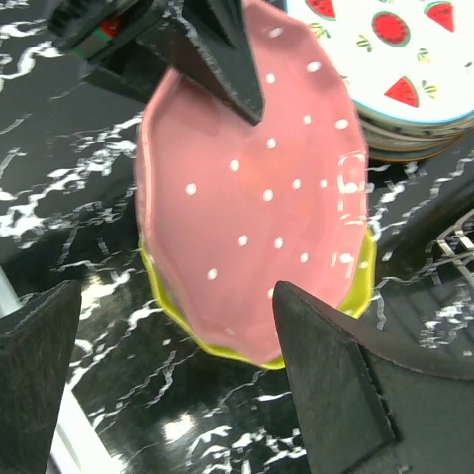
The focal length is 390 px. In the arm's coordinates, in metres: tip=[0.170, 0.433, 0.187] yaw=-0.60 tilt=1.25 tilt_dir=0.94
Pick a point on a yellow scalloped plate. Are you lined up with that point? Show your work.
Yellow scalloped plate: pixel (355, 305)
Where the gripper would land if lowered straight down: (162, 344)
Error right in the picture ~ 0.156 m
Error up in the picture ~ 0.028 m
Picture right, in the arm's axes = (cos(yaw), sin(yaw)) = (cos(-0.60), sin(-0.60)) = (0.825, -0.565)
Picture up, in the arm's axes = (-sin(yaw), cos(yaw)) = (0.565, 0.825)
Move = error right * picture right + error up * picture up = 0.156 * (0.825, -0.565) + 0.028 * (0.565, 0.825) = (0.145, -0.065) m
Goal = tip + move = (0.170, 0.433) + (0.145, -0.065) = (0.315, 0.368) m
Length of the move = sqrt(0.145**2 + (-0.065)**2) = 0.159 m
Lined up (within 0.02 m)? 0.159 >= 0.02, so no
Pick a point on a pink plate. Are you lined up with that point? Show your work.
Pink plate: pixel (247, 207)
Where the gripper would land if lowered straight down: (162, 344)
Error right in the picture ~ 0.043 m
Error up in the picture ~ 0.059 m
Picture right, in the arm's axes = (cos(yaw), sin(yaw)) = (cos(-0.60), sin(-0.60)) = (0.825, -0.565)
Picture up, in the arm's axes = (-sin(yaw), cos(yaw)) = (0.565, 0.825)
Move = error right * picture right + error up * picture up = 0.043 * (0.825, -0.565) + 0.059 * (0.565, 0.825) = (0.069, 0.024) m
Goal = tip + move = (0.170, 0.433) + (0.069, 0.024) = (0.239, 0.457) m
Length of the move = sqrt(0.069**2 + 0.024**2) = 0.073 m
Lined up (within 0.02 m)? 0.073 >= 0.02, so no
